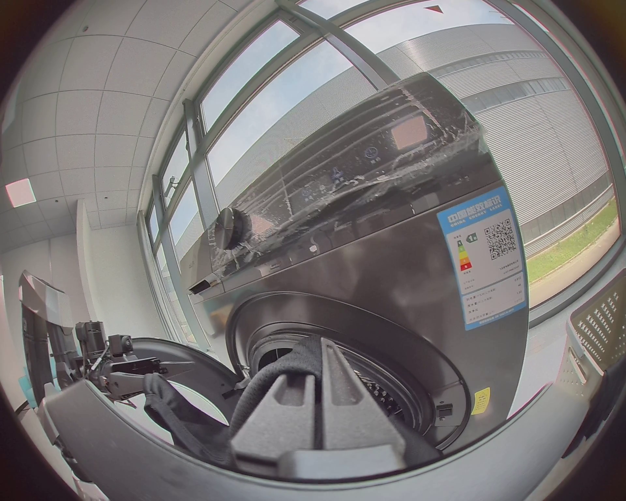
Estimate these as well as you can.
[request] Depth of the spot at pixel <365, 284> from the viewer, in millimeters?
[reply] 151 mm
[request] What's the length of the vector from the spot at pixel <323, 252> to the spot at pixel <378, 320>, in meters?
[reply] 0.088 m
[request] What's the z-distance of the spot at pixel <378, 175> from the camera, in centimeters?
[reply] 12.1 cm
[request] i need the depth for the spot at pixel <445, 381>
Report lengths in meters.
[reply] 0.129 m
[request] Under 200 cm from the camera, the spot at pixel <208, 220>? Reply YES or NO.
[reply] YES
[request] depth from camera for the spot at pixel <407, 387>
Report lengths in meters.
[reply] 0.154 m
